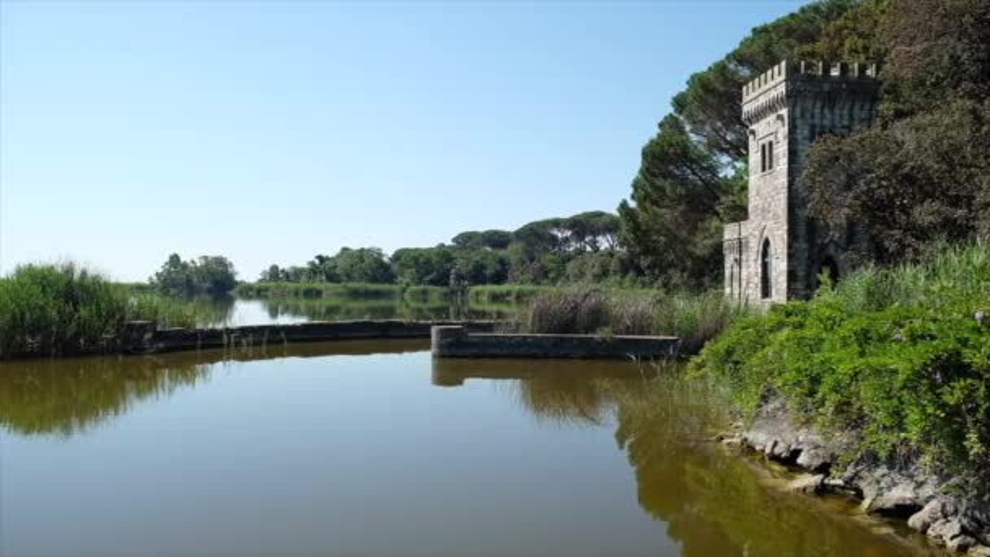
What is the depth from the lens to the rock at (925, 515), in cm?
543.0
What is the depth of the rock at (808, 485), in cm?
640.8
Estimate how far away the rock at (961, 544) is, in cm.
505.9
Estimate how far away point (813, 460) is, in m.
6.941
